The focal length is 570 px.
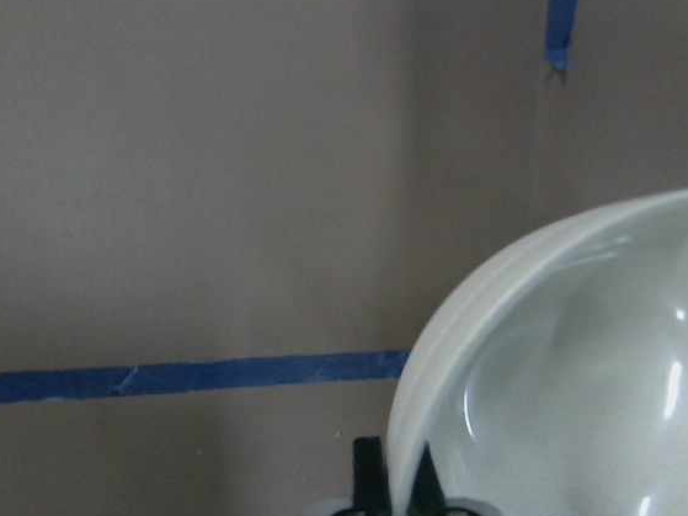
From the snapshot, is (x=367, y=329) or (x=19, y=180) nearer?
(x=19, y=180)

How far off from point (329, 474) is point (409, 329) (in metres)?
0.059

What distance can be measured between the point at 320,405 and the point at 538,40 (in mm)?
142

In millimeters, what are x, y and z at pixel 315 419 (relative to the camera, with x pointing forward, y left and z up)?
(197, 10, -56)

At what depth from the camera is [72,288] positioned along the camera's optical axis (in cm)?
17.6

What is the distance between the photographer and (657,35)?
0.194 m

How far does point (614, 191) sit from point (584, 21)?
58 millimetres

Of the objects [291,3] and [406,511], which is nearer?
[406,511]

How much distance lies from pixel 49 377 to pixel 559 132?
0.607 ft

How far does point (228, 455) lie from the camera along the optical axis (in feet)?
0.636

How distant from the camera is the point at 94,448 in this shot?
186 mm

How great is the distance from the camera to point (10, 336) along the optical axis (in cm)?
17.6

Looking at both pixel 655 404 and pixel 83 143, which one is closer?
pixel 83 143

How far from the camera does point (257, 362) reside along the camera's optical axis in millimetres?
190

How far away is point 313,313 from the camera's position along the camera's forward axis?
0.625ft

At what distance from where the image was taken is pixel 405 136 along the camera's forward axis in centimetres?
18.6

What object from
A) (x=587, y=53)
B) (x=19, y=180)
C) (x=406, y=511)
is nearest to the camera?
(x=406, y=511)

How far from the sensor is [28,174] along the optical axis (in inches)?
6.65

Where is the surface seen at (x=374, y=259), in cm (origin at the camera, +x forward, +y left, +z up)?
(19.1, -1.0, 0.0)

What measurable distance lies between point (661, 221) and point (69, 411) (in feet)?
0.633

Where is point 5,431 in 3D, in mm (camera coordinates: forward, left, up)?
(180, 108, -55)

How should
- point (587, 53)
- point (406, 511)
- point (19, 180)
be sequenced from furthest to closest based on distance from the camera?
point (587, 53), point (19, 180), point (406, 511)

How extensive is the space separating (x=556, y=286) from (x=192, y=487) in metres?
0.141
